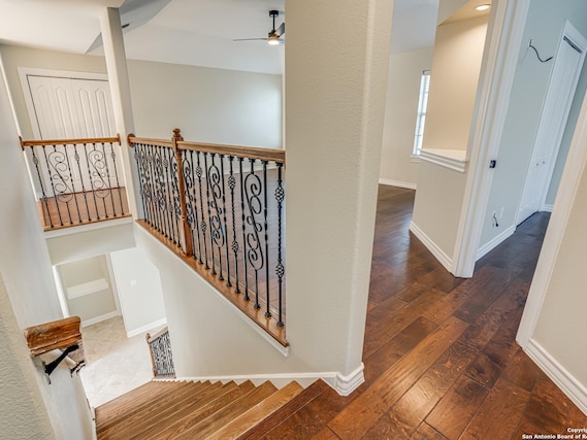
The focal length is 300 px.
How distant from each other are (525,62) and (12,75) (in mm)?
5875

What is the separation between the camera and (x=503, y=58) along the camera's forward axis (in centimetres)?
204

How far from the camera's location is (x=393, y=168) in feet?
20.0

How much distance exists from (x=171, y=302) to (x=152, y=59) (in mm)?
4052

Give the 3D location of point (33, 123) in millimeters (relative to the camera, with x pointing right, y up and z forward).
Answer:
(-3811, 1417, 4276)

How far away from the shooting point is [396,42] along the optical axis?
5133mm

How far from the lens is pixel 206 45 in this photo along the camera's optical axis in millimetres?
5104

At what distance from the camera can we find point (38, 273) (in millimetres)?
1662

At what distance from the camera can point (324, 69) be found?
3.71ft

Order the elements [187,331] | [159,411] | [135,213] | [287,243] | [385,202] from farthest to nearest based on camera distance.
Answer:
1. [385,202]
2. [135,213]
3. [187,331]
4. [159,411]
5. [287,243]

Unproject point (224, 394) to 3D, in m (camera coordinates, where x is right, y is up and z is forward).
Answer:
(-0.50, -1.26, 2.18)

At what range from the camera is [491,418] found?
1307 millimetres

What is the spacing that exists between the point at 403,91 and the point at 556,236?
484cm

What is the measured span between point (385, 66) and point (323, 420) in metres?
1.42

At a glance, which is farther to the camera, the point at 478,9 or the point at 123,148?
the point at 123,148

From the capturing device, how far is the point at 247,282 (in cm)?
208

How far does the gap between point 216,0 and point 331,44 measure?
3.29 metres

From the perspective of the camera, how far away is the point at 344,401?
1.39 metres

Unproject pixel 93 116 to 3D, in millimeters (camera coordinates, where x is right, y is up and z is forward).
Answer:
(-3243, 1666, 4766)

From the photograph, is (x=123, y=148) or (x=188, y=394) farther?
(x=123, y=148)

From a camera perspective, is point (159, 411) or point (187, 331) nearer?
point (159, 411)

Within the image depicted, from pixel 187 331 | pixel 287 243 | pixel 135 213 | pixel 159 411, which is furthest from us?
pixel 135 213

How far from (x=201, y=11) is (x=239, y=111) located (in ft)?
8.23
